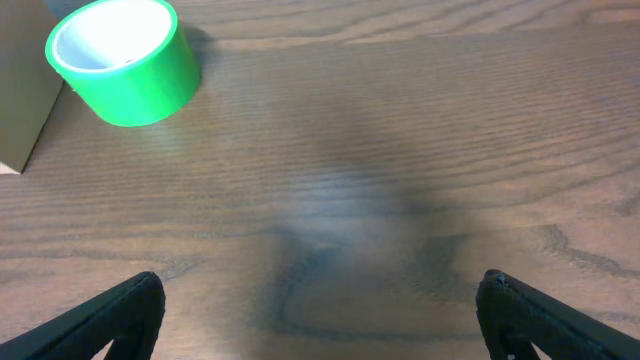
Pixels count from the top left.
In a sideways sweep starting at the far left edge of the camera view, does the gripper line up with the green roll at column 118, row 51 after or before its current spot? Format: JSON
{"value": "before"}
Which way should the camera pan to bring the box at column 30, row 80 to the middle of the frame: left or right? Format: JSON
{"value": "left"}
